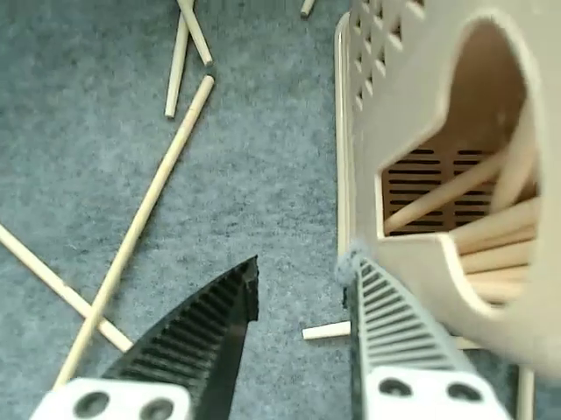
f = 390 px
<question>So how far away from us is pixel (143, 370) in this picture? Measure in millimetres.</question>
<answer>84 mm</answer>
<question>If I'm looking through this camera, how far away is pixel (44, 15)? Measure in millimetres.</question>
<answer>211 mm</answer>
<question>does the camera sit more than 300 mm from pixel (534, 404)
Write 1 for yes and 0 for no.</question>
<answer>0</answer>
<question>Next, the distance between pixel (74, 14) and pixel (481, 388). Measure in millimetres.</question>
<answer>243 mm</answer>
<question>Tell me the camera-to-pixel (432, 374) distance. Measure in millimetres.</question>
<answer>77 mm</answer>
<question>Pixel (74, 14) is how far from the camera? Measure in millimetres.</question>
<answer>210 mm</answer>
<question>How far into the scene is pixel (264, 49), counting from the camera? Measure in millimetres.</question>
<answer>202 mm</answer>
